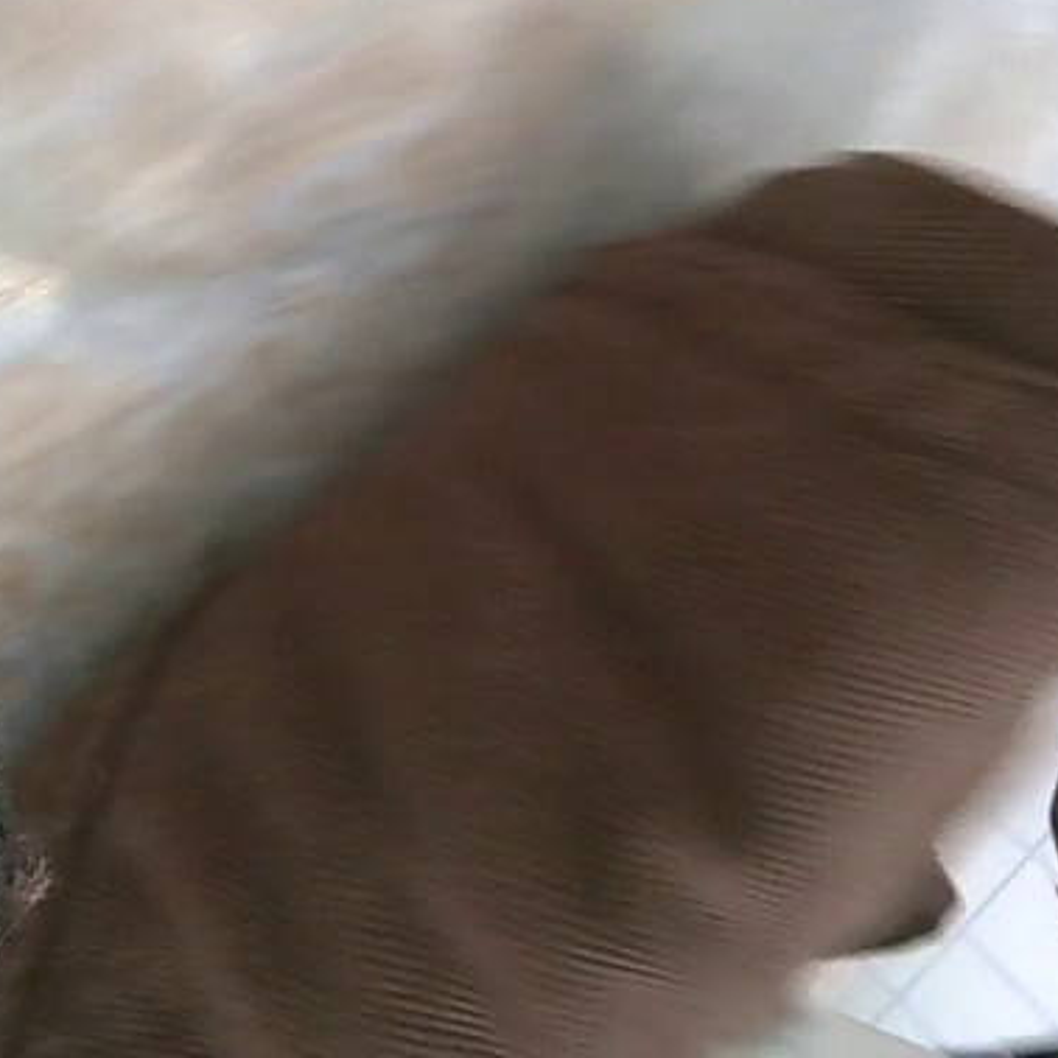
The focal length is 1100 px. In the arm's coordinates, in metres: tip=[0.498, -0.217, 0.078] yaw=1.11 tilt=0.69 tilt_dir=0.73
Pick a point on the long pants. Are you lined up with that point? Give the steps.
Long pants: at (687, 639)
Spot straight below the gripper: (205, 388)
Error right in the image ≈ 0.026 m
Error up in the image ≈ -0.008 m
Image right, in the arm's axes = (cos(yaw), sin(yaw)) = (cos(1.11), sin(1.11)) = (0.445, 0.896)
Image up, in the arm's axes = (-sin(yaw), cos(yaw)) = (-0.896, 0.445)
Move = error right · image right + error up · image up = 0.026 · (0.445, 0.896) + (-0.008) · (-0.896, 0.445) = (0.019, 0.020) m
Target = tip + move = (0.498, -0.217) + (0.019, 0.020) = (0.517, -0.197) m
Distance to move = √(0.019² + 0.020²) = 0.028 m
Lined up (within 0.02 m)? 0.028 ≥ 0.02, so no
